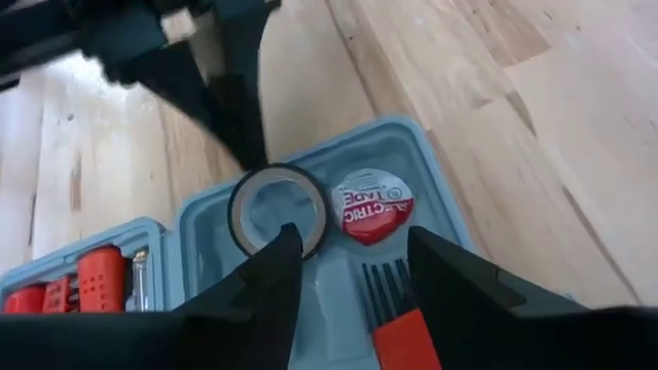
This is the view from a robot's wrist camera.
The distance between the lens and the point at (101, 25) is 0.115m.
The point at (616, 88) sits 0.138m from the camera.
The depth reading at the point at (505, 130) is 0.148m.
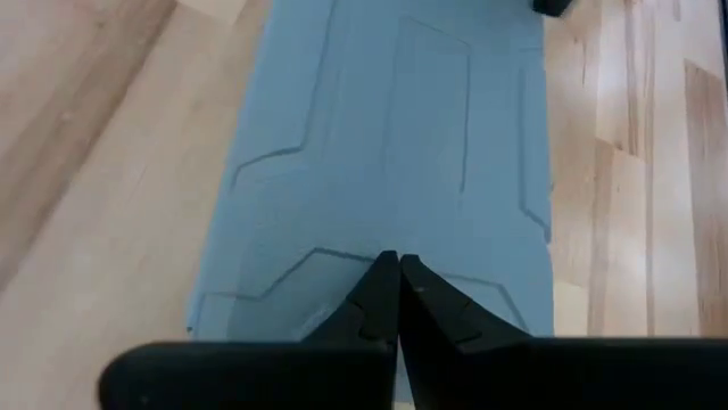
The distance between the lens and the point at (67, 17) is 0.157m.
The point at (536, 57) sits 0.162m from the camera.
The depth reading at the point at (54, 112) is 0.144m.
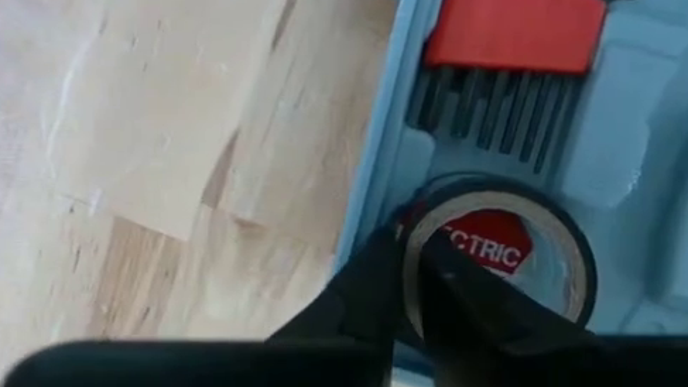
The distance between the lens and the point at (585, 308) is 0.100m.
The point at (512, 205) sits 0.099m from the camera.
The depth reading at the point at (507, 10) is 0.101m.
